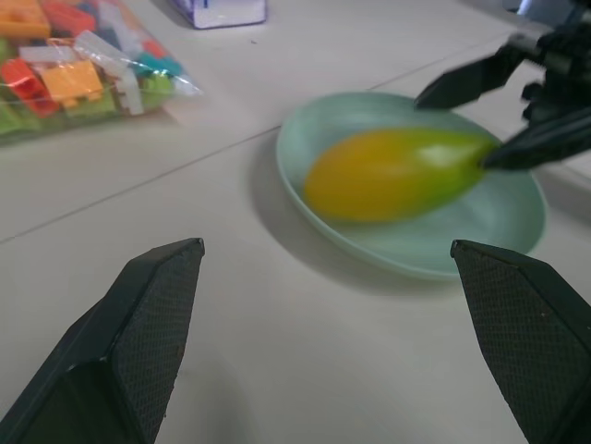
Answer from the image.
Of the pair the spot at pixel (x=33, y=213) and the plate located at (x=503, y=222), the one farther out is the plate located at (x=503, y=222).
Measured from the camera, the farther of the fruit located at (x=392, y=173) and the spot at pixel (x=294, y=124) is the spot at pixel (x=294, y=124).
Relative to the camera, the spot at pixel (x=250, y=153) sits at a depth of 27.8cm.
